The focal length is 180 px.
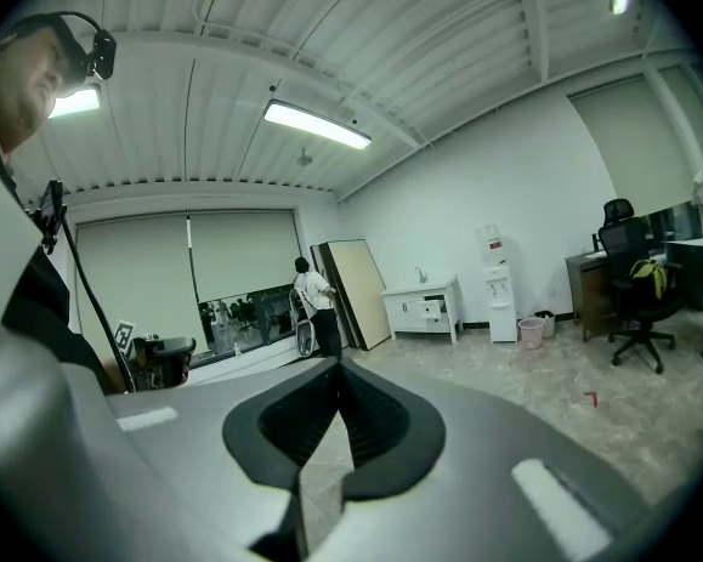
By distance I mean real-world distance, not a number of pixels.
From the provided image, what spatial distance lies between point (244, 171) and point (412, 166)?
2600 mm

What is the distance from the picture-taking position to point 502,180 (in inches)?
69.85

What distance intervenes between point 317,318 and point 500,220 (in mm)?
2728

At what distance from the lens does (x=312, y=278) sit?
2476mm

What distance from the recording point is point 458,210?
2.283 meters

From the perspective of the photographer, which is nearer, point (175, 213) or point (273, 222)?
point (175, 213)

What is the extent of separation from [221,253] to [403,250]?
9.610ft

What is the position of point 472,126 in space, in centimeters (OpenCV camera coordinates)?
(171.0, -207.6, 178.4)

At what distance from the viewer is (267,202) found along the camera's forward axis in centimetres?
275.5

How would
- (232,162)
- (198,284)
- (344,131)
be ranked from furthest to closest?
1. (198,284)
2. (232,162)
3. (344,131)

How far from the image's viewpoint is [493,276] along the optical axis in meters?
1.784

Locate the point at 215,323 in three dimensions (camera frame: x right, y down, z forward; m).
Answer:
(-1.925, 0.637, 2.229)

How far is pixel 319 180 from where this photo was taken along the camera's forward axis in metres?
3.043

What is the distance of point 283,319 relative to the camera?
9.759 ft

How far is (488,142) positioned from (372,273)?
9.004 feet

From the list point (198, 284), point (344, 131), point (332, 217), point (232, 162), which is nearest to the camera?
point (344, 131)

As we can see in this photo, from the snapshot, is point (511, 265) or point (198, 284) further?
point (198, 284)

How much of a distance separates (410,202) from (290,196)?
6.870 ft

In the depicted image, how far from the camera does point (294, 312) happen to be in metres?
2.452

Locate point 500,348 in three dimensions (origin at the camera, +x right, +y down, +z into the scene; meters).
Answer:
(1.673, 0.784, 1.712)

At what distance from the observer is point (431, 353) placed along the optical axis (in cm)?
217.3

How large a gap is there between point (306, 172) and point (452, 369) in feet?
11.139

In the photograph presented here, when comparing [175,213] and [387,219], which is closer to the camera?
[175,213]
